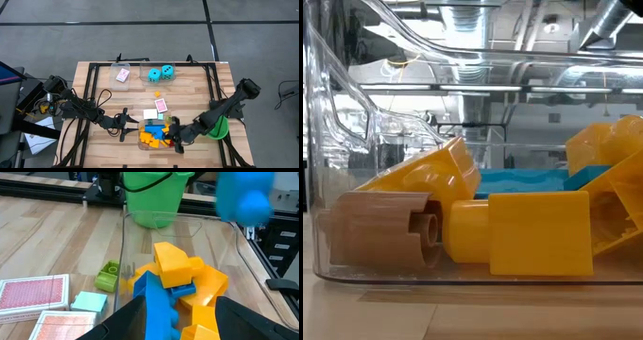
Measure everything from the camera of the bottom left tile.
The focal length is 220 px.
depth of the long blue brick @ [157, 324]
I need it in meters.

0.235

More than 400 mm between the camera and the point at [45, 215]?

yes

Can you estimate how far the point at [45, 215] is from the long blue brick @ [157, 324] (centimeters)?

43.3

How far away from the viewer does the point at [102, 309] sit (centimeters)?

29.4

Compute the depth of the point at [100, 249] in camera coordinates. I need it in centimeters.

43.5

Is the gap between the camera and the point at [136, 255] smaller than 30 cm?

no

